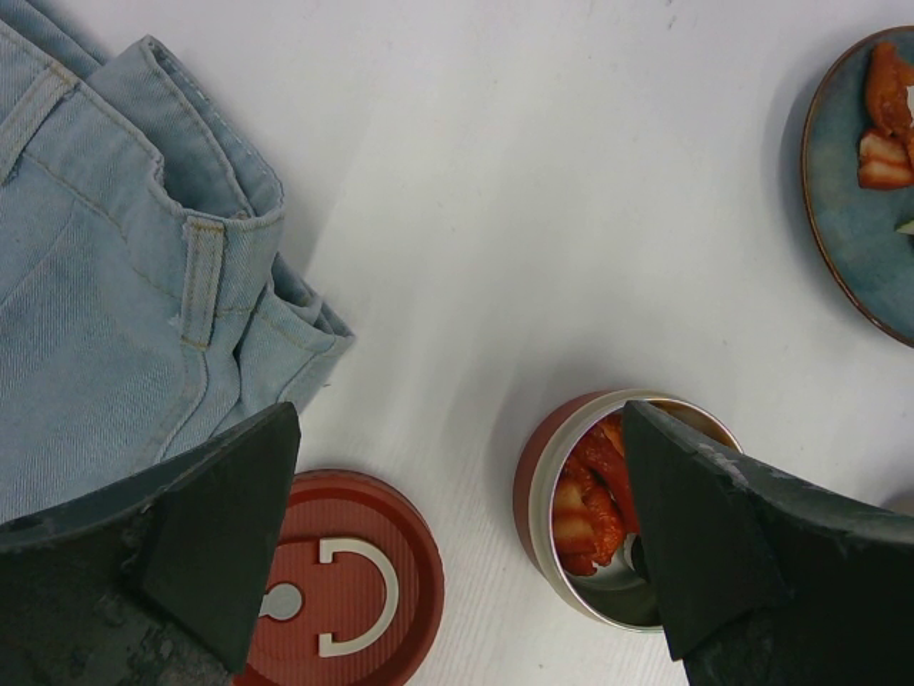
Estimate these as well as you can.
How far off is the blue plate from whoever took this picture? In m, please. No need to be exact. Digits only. 0.35
